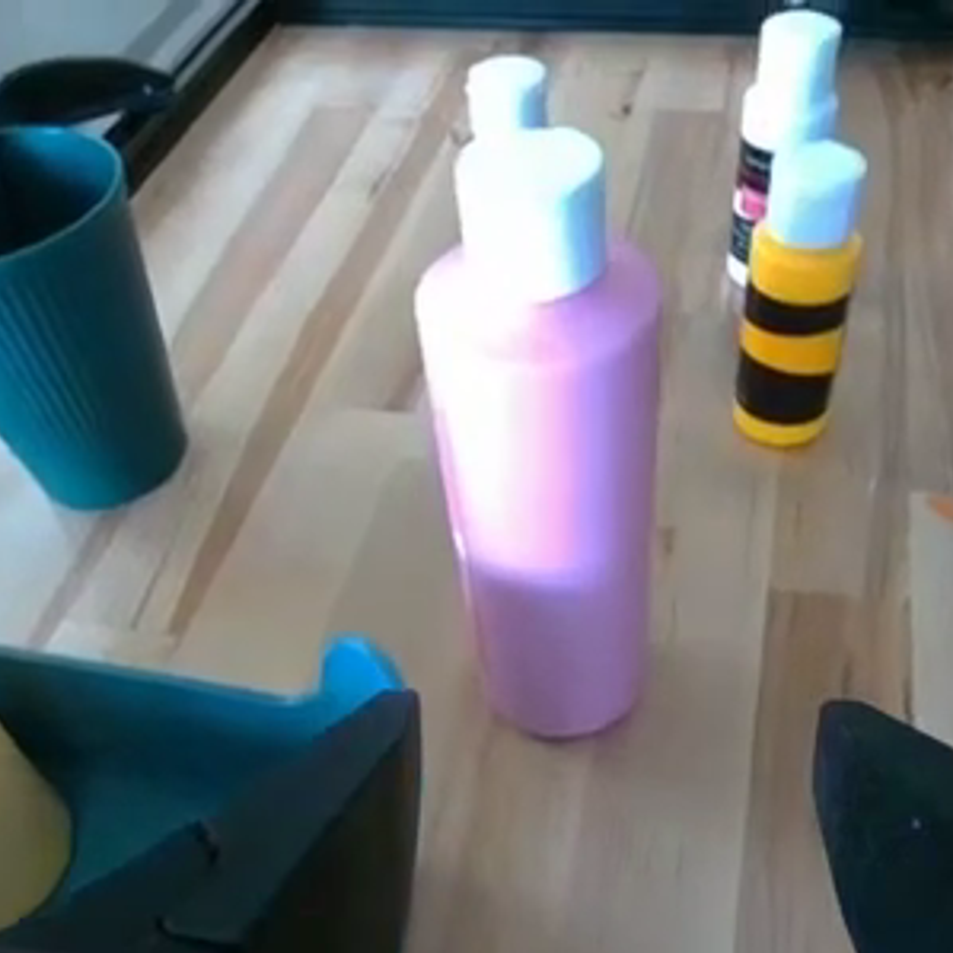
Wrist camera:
**To get to the tall pink squeeze bottle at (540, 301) in this view, which way must the teal cup slide, left or right?
A. right
B. left**
A

**Relative to the teal cup, is the tall pink squeeze bottle farther from or closer to the camera?
A. closer
B. farther**
A

**Is the tall pink squeeze bottle narrow enough for the fingers, given they open to 8cm?
A. No
B. Yes**
B

